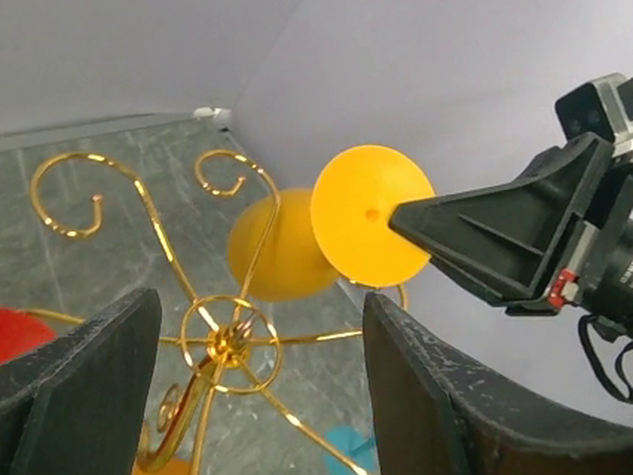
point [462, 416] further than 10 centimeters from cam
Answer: Nope
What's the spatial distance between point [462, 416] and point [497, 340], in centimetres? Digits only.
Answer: 77.3
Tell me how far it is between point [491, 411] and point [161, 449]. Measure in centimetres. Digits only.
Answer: 28.9
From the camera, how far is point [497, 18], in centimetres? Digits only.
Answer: 70.0
